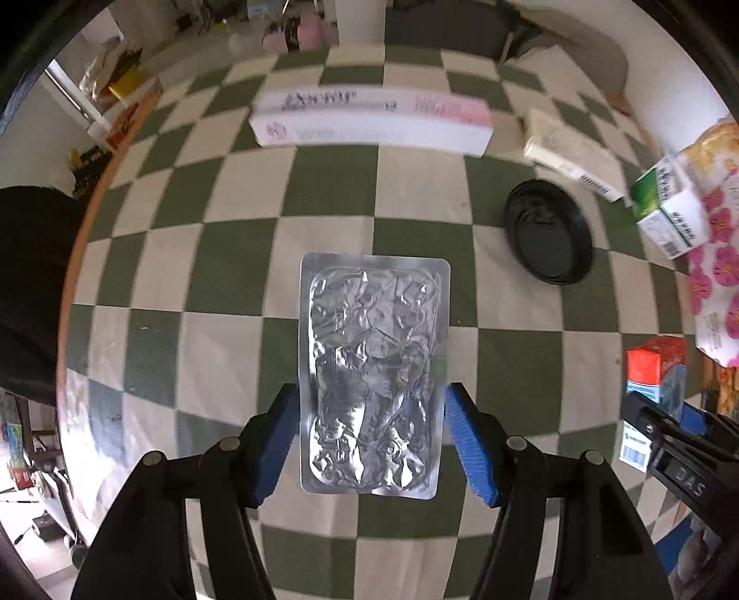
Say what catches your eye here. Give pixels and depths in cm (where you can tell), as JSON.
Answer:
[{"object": "green-and-cream checked tablecloth", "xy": [231, 257], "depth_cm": 21.7}, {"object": "long white-and-pink box", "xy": [369, 119], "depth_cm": 21.7}, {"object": "crumpled silver blister pack", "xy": [373, 369], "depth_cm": 12.4}, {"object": "carton", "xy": [656, 369]}]

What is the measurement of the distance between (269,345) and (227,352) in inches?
1.50

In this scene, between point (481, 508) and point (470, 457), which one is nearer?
point (470, 457)

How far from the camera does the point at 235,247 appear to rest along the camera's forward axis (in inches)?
8.62

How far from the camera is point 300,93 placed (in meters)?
0.218

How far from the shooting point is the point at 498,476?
0.060 m

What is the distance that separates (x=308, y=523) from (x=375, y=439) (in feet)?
0.427

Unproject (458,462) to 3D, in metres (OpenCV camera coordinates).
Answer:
(0.065, 0.111, 0.184)

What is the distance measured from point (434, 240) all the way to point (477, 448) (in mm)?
175

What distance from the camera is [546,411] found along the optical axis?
189mm

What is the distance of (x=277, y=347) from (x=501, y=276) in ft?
0.604

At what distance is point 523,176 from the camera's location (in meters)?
0.232

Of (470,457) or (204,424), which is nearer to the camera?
(470,457)

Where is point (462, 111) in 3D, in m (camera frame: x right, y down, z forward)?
(0.087, -0.196, 0.212)

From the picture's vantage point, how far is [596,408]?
0.616ft

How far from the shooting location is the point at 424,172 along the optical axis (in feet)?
0.758

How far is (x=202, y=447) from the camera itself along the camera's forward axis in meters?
0.186

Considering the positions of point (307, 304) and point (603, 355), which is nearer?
point (307, 304)
